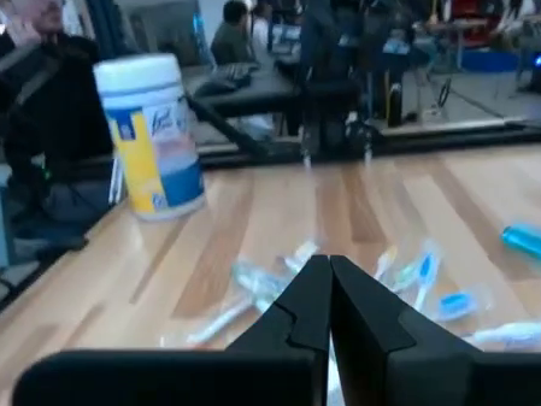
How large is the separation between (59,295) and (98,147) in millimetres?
487

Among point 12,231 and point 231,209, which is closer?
point 231,209

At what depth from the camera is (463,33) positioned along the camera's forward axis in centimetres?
520.2

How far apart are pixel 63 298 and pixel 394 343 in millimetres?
437

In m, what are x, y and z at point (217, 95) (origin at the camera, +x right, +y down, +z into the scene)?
(-0.152, -0.311, 1.147)

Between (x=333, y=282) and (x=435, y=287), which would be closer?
(x=333, y=282)

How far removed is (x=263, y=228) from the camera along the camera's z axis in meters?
0.50

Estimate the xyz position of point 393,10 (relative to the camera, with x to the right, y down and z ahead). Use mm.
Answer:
(155, -243, 484)

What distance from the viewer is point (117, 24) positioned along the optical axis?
647 mm

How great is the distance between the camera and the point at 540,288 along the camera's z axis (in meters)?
0.33

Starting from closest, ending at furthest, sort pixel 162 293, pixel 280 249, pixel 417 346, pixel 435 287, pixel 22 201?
pixel 417 346, pixel 435 287, pixel 162 293, pixel 280 249, pixel 22 201

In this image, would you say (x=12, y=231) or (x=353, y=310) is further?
(x=12, y=231)

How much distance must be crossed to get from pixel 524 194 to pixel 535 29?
5468 millimetres

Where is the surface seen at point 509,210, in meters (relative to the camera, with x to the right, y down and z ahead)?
(0.290, 0.009, 0.458)

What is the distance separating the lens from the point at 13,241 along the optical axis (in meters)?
1.36

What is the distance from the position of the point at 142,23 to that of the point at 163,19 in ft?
0.86

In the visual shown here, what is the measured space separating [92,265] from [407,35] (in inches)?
18.71

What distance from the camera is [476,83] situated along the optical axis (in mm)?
5122

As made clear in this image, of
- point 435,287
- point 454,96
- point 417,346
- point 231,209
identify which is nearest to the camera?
point 417,346

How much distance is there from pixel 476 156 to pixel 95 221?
61.5 cm

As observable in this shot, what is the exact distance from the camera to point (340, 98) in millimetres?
663

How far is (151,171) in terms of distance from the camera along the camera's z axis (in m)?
0.53

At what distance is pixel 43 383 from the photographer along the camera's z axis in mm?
37
